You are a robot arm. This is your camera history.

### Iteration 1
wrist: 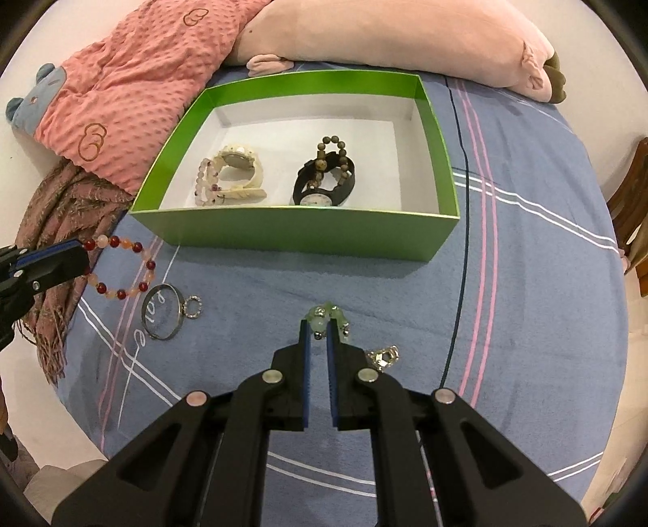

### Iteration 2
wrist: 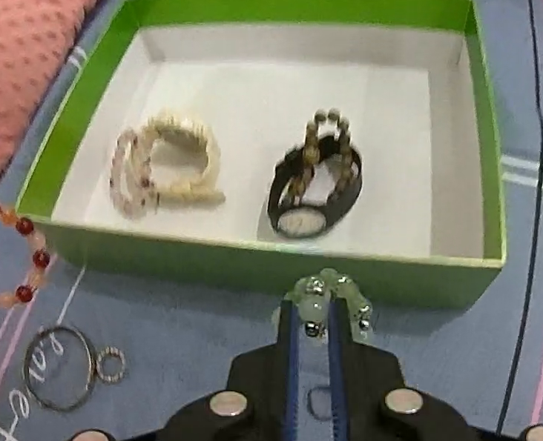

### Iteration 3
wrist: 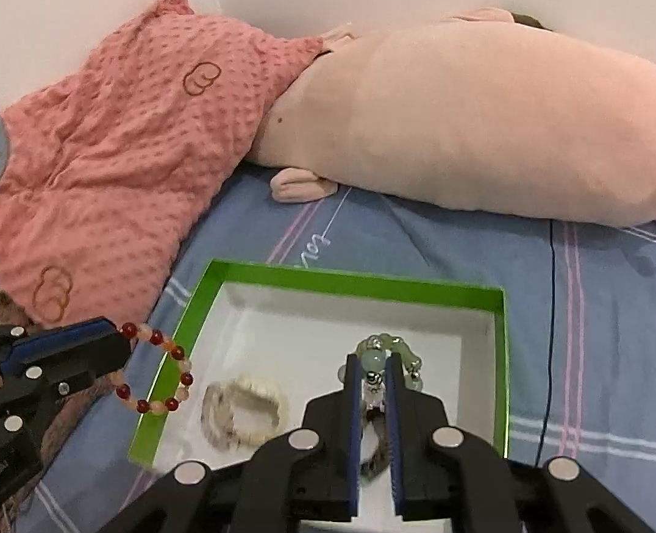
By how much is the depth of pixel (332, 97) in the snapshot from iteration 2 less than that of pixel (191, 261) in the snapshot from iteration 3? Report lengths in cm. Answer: 11.4 centimeters
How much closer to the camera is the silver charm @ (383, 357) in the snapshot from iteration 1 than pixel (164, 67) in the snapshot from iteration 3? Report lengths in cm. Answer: 24.9 centimeters
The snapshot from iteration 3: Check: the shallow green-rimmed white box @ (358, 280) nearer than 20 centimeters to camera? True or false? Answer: false
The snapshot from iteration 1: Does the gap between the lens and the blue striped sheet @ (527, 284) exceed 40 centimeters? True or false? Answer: false
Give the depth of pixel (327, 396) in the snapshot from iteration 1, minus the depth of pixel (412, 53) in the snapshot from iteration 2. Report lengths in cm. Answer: -15.2 centimeters
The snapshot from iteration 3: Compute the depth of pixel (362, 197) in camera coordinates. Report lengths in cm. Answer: 49.4 centimeters
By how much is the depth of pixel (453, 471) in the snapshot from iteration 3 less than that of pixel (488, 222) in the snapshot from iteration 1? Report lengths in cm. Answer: 14.6 centimeters
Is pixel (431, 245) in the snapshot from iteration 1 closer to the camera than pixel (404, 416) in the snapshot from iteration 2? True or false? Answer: false
